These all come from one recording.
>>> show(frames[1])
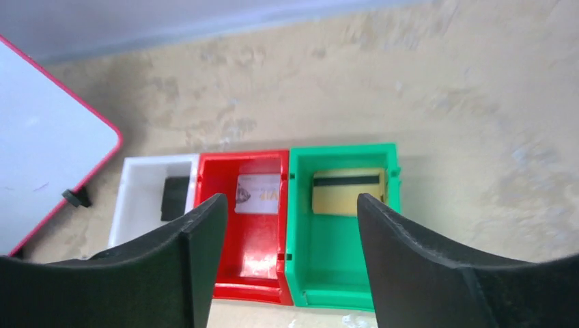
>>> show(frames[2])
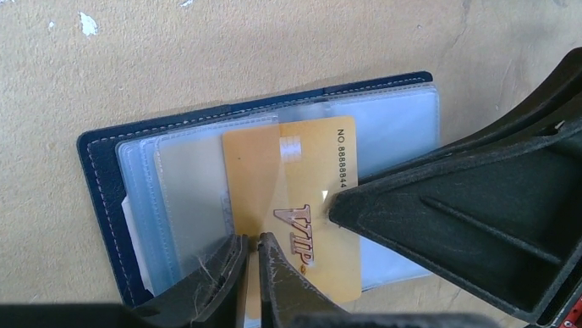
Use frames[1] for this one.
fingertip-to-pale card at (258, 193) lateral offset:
Left 51 millimetres.
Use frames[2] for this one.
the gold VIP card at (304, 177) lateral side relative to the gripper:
Right.
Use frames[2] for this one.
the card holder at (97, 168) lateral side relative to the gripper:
Left.
